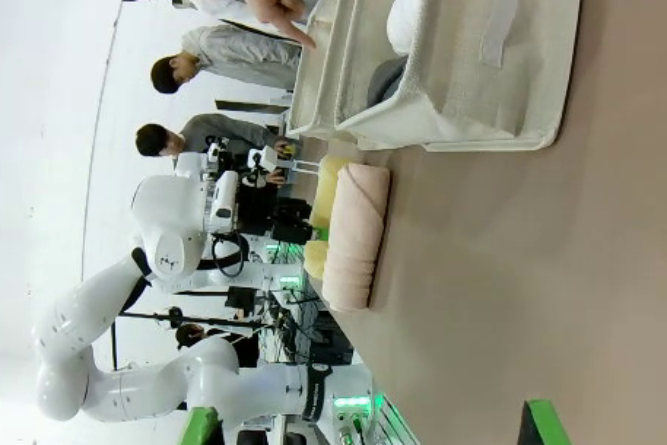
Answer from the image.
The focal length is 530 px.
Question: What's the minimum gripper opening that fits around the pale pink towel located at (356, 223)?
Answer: 7.3 cm

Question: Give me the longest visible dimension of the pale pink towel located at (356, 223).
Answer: 21.1 cm

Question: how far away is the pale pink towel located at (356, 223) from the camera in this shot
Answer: 73.2 cm

